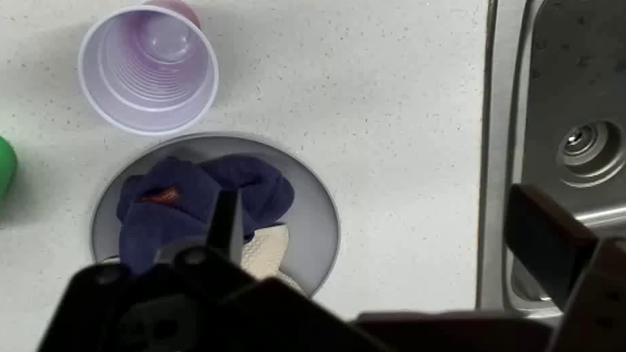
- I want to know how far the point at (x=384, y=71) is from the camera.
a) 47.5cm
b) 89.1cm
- a) 47.5cm
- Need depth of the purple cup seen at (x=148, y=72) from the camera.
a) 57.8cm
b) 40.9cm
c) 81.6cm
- b) 40.9cm
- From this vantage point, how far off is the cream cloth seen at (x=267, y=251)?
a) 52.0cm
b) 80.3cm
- a) 52.0cm
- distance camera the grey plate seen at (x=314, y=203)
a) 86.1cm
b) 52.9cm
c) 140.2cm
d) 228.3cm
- b) 52.9cm
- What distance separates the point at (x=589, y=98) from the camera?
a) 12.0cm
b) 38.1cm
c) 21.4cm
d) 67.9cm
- d) 67.9cm
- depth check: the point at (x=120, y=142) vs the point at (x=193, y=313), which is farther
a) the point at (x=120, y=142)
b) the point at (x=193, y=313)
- a) the point at (x=120, y=142)
